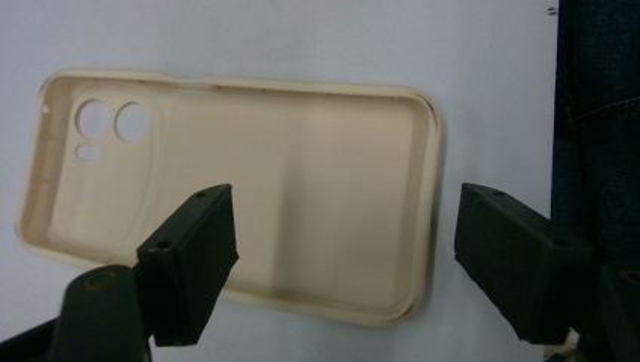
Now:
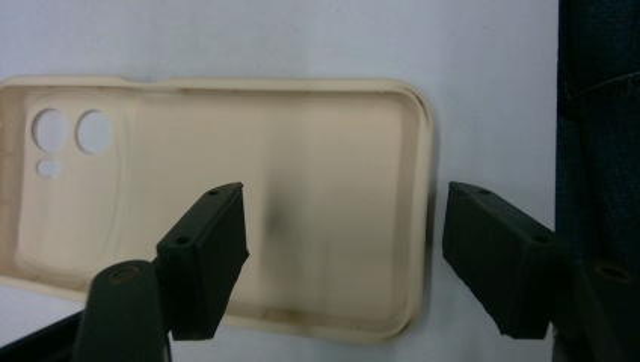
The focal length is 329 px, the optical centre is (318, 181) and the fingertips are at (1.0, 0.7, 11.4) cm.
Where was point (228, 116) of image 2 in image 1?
[255, 114]
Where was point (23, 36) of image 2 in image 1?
[77, 34]
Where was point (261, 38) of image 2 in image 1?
[289, 45]
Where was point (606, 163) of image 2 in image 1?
[603, 182]
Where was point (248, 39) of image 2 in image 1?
[277, 45]
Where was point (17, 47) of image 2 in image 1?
[71, 43]
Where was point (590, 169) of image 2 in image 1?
[589, 187]
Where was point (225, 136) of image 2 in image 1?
[250, 132]
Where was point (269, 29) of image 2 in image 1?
[296, 37]
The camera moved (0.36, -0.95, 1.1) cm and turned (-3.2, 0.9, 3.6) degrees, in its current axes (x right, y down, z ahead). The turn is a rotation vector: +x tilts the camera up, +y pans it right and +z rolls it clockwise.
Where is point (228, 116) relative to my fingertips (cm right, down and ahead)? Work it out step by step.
Match in image 1: (255, 114)
Lens distortion: small
Corrected for the turn = (255, 114) rotated by (3.2, -0.9, -3.6) degrees = (244, 99)
Parallax in y = 99 - 116 = -17 px
Pixels from centre = 99 - 181 = -82 px
Depth = (focal length * move down - pixels from centre * move ahead) / parallax = (329 * (-0.95) - (-82) * 1.1) / (-17) = (-312.55 - (-90.2)) / (-17) = -222.35 / (-17) = 13.1 cm
Right of the camera = (x - centre x) * depth / focal length = (228 - 318) * 13.1 / 329 = -3.6 cm
Down from the camera = (y - centre y) * depth / focal length = (116 - 181) * 13.1 / 329 = -2.6 cm
From the fingertips = (right, down, depth) - fingertips = (-3.6, -2.6, 13.1) - (1.0, 0.7, 11.4) = (-4.6, -3.3, 1.7) cm
Would the fingertips close on that exact spot? no
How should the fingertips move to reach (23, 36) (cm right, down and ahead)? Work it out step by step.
Match in image 1: (77, 34)
Lens distortion: small
Corrected for the turn = (77, 34) rotated by (3.2, -0.9, -3.6) degrees = (53, 26)
Parallax in x = 53 - 23 = 30 px
Pixels from centre = 53 - 318 = -265 px
Depth = (focal length * move right - pixels from centre * move ahead) / parallax = (329 * 0.36 - (-265) * 1.1) / 30 = (118.44 - (-291.5)) / 30 = 409.94 / 30 = 13.7 cm
Right of the camera = (x - centre x) * depth / focal length = (23 - 318) * 13.7 / 329 = -12.3 cm
Down from the camera = (y - centre y) * depth / focal length = (36 - 181) * 13.7 / 329 = -6.0 cm
From the fingertips = (right, down, depth) - fingertips = (-12.3, -6.0, 13.7) - (1.0, 0.7, 11.4) = (-13.3, -6.7, 2.3) cm
Would the fingertips close on that exact spot? no
